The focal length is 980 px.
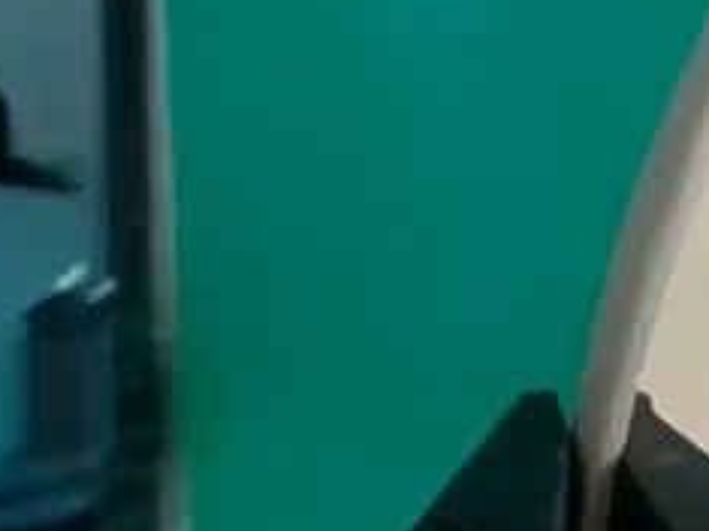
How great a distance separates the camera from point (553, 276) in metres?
0.33

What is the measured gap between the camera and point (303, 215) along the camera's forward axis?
0.34 metres

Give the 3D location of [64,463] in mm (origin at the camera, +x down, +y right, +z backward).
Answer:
(54, -78, -283)

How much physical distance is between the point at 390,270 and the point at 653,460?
0.25 meters

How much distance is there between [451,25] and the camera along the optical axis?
351 millimetres

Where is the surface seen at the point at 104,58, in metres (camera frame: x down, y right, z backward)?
(-0.073, -0.086, -0.364)

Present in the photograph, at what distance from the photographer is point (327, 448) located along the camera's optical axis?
0.32 metres

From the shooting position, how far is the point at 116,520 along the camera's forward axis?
11.96 inches

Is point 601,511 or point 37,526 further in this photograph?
point 37,526

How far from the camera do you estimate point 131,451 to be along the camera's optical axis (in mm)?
299

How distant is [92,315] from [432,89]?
13.8 centimetres

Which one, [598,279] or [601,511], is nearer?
[601,511]

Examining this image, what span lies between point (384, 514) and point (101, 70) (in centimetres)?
18.6

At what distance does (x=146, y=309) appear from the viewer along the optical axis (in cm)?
33.5

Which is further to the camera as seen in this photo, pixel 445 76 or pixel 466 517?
pixel 445 76

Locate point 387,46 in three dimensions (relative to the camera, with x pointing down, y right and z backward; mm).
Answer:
(-78, 13, -352)

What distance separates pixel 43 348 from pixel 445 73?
159mm

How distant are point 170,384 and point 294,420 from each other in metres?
0.04

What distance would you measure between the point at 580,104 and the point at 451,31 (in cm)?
5.3

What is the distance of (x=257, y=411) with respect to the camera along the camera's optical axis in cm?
32.7

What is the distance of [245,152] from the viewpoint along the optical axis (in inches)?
13.77
